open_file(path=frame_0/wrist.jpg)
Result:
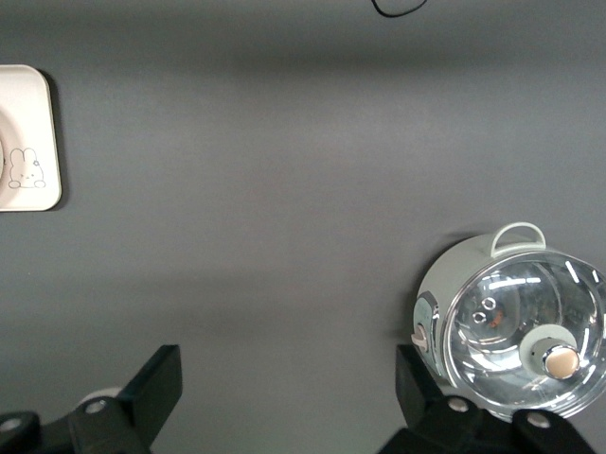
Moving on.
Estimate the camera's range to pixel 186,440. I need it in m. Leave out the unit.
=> 0.645
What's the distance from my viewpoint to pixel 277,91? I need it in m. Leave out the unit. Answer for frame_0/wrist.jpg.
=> 0.554
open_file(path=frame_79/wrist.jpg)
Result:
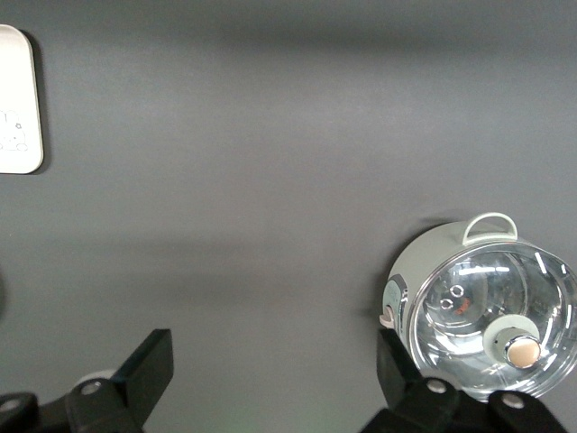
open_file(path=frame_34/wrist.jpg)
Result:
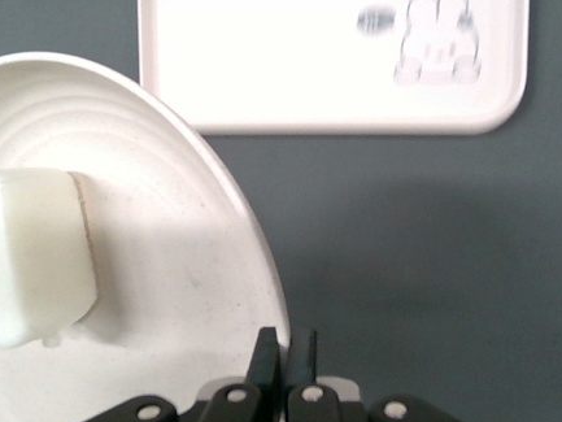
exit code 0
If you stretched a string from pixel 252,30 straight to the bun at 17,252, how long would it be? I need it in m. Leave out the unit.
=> 0.283
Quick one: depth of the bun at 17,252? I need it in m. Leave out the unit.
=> 0.158
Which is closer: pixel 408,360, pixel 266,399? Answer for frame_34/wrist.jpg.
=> pixel 266,399
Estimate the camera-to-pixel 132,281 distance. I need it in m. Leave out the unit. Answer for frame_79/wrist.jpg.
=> 0.597
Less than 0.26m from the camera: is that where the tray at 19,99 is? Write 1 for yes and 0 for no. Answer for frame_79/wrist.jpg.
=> 0
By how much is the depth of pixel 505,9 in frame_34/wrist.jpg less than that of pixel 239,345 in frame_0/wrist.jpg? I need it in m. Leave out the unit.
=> 0.301
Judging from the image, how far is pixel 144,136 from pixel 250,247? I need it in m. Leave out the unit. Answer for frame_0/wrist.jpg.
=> 0.239
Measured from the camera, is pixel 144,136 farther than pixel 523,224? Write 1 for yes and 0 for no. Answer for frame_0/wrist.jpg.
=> 1
